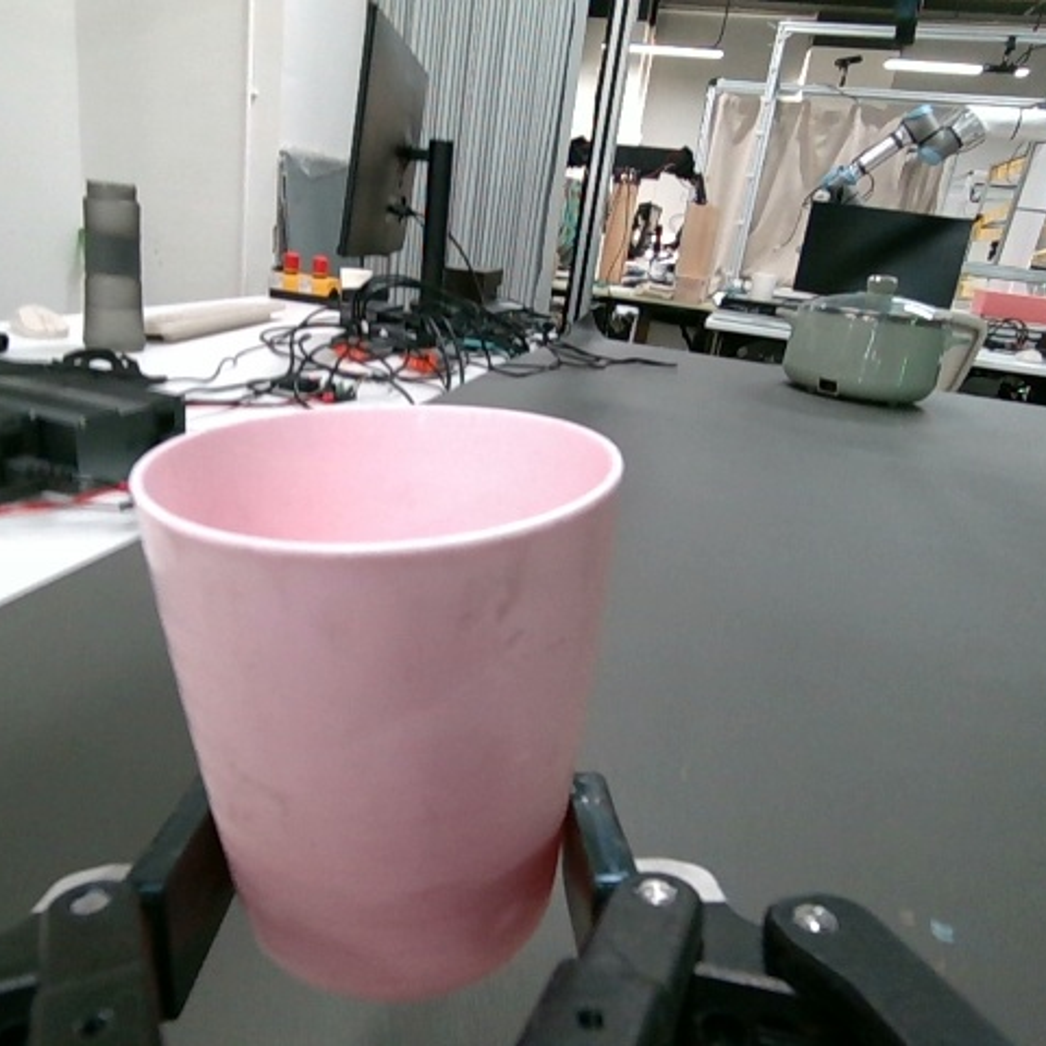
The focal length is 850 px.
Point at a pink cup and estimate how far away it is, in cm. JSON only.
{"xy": [382, 578], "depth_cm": 9.1}
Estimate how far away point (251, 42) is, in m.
2.405
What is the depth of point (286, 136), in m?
2.487
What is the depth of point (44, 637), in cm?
41.1
